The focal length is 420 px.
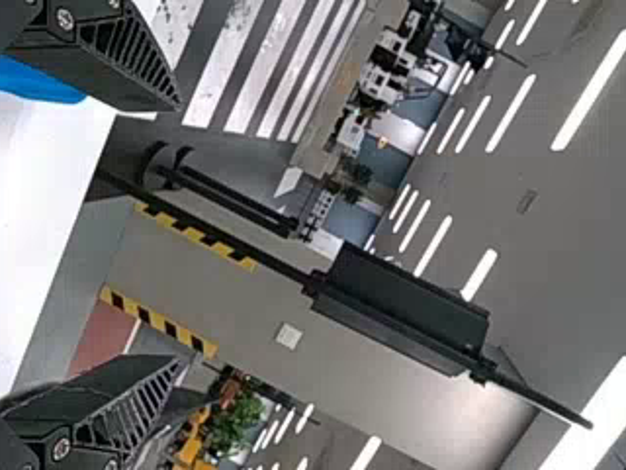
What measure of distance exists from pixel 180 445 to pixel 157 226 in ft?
25.718

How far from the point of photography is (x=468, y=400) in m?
2.393

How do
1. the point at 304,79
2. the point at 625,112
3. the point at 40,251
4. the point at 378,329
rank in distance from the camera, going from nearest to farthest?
the point at 40,251 → the point at 378,329 → the point at 625,112 → the point at 304,79

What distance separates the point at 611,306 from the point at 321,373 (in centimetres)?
168.0

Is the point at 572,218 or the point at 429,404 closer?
the point at 429,404

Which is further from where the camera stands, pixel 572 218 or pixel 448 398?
pixel 572 218

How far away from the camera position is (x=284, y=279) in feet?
7.949

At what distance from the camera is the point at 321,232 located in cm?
1251.9

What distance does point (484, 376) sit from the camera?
161.1 cm

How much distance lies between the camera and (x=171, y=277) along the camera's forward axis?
2504mm

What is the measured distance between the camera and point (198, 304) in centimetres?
251.6

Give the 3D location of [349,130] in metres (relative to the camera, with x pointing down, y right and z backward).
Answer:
(-2.169, 0.758, -8.728)

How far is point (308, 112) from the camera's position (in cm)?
575.7

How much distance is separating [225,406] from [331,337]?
781.8cm

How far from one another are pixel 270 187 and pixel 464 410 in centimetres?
413.8

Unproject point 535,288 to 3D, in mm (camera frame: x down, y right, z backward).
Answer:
(408, 1679, -3100)

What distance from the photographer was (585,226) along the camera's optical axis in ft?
9.323

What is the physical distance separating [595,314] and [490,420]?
2.835ft

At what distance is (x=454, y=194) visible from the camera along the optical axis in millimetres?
6680

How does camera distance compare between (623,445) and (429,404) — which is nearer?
(623,445)

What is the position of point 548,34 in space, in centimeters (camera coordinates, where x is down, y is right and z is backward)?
(-296.0, 347.1, -598.1)

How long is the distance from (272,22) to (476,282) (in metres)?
2.990

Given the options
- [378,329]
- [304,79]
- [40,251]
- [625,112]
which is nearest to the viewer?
[40,251]
